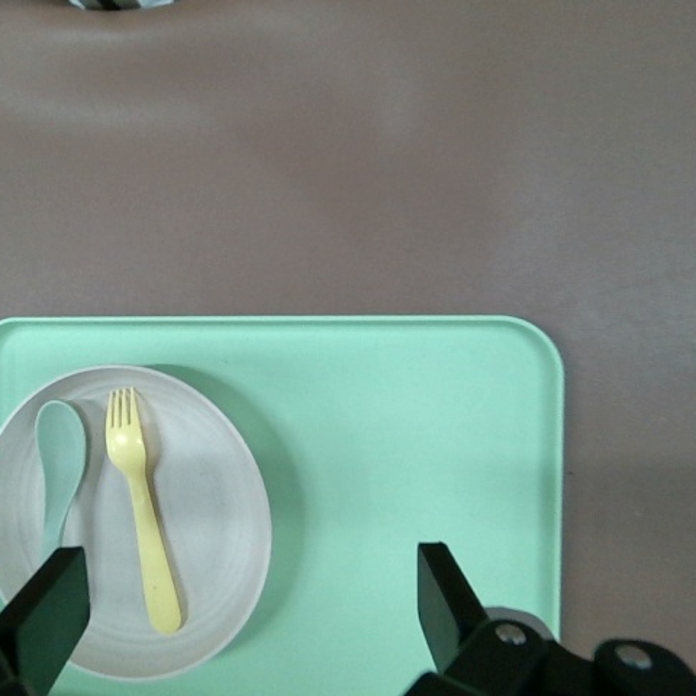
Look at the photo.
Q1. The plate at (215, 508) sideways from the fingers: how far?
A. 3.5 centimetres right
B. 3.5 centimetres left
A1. B. 3.5 centimetres left

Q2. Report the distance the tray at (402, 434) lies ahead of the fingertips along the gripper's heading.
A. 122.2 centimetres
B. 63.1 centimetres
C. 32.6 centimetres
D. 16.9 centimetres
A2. D. 16.9 centimetres

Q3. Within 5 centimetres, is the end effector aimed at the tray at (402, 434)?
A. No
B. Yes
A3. A. No

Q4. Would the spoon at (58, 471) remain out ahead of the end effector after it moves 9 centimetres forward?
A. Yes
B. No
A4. A. Yes

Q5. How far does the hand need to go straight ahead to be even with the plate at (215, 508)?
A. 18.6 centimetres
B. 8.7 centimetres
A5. A. 18.6 centimetres

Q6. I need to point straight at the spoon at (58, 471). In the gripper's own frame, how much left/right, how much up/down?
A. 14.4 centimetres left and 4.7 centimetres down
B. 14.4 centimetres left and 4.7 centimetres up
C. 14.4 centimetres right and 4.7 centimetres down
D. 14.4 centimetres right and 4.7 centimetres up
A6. A. 14.4 centimetres left and 4.7 centimetres down

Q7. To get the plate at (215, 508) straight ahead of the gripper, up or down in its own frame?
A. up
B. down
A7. B. down

